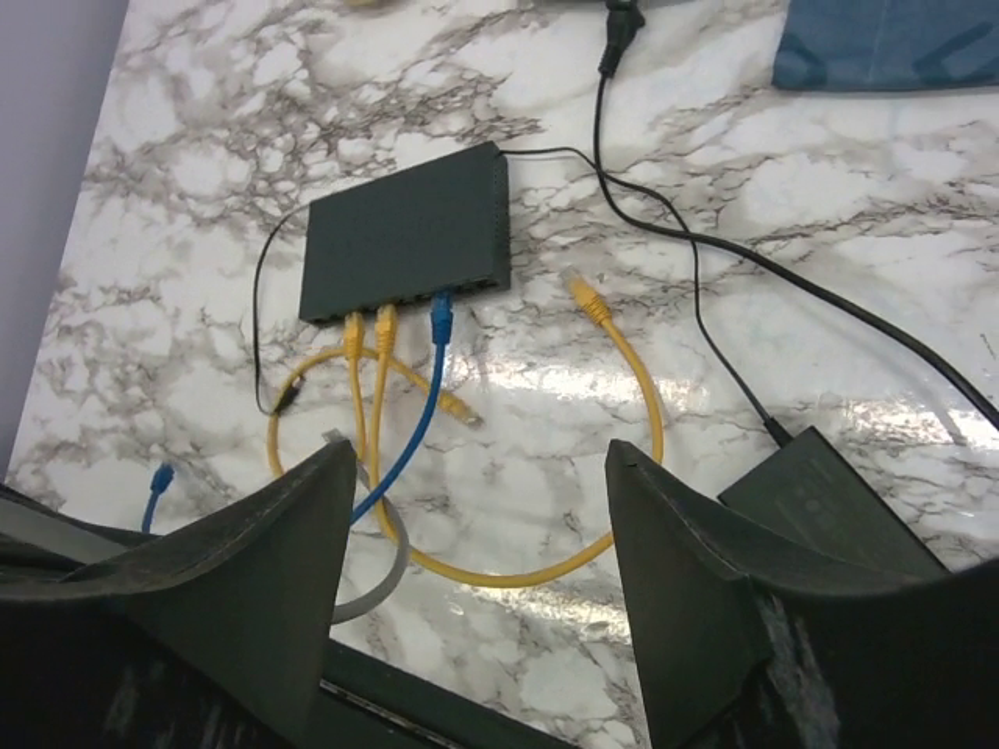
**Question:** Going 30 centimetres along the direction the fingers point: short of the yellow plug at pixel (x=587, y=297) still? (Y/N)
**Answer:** N

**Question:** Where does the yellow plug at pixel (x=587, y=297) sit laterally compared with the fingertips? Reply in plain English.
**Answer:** The off-center distance of the yellow plug at pixel (x=587, y=297) from the gripper centerline is 5.9 centimetres to the right.

